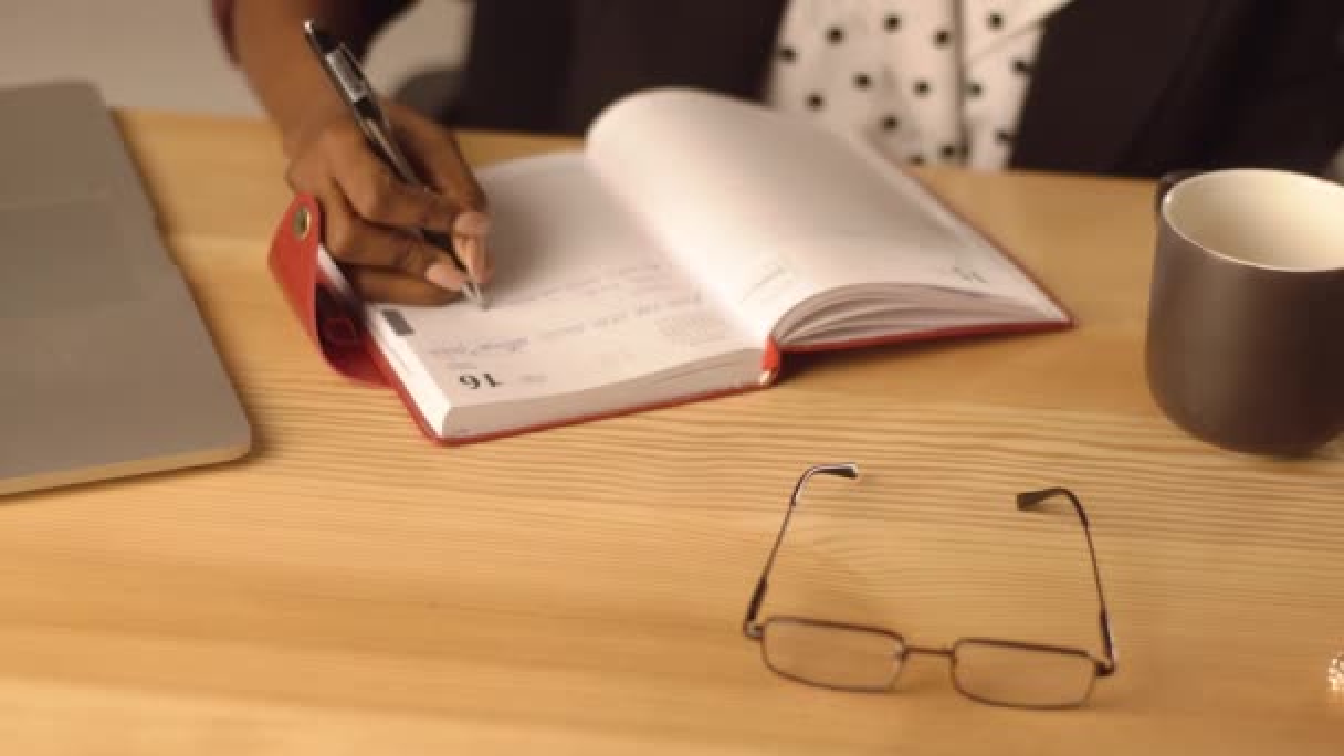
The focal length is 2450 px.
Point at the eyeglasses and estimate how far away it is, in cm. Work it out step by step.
Position in the image: (889, 648)
Edge pixels: (743, 622), (1115, 662)
Span in the image = √((1115 - 743)² + (662 - 622)²) = 374 px
Actual span ≈ 13.2 cm
Distance = focal length × actual span / span in the image = 2450 × 13.2 / 374 = 86.5 cm
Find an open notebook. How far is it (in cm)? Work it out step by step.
Position in the image: (684, 268)
Edge pixels: (319, 334), (989, 242)
Span in the image = √((989 - 319)² + (334 - 242)²) = 676 px
Actual span ≈ 28.6 cm
Distance = focal length × actual span / span in the image = 2450 × 28.6 / 676 = 103.7 cm
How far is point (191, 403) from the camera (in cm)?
95.0
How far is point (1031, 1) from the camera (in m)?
1.235
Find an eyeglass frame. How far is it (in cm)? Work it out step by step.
Position in the image: (956, 644)
Edge pixels: (757, 586), (1110, 626)
Span in the image = √((1110 - 757)² + (626 - 586)²) = 355 px
Actual span ≈ 12.7 cm
Distance = focal length × actual span / span in the image = 2450 × 12.7 / 355 = 87.6 cm
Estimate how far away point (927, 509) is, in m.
0.941
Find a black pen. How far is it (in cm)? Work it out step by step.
Position in the image: (374, 127)
Edge pixels: (310, 18), (483, 308)
Span in the image = √((483 - 310)² + (308 - 18)²) = 338 px
Actual span ≈ 14.1 cm
Distance = focal length × actual span / span in the image = 2450 × 14.1 / 338 = 102.2 cm
